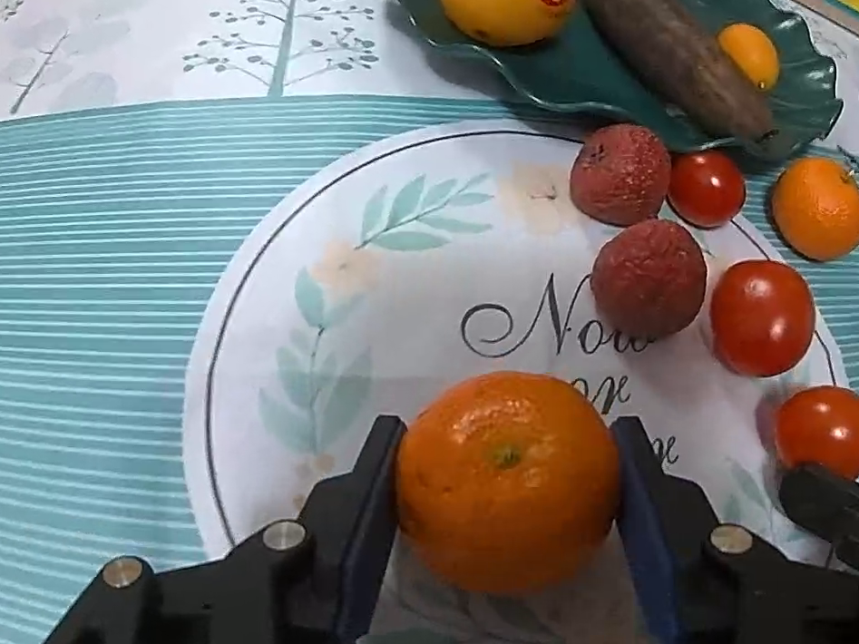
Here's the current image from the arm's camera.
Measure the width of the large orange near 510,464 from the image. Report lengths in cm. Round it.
4 cm
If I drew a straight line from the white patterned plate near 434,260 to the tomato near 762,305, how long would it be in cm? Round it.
9 cm
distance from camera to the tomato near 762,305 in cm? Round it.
14 cm
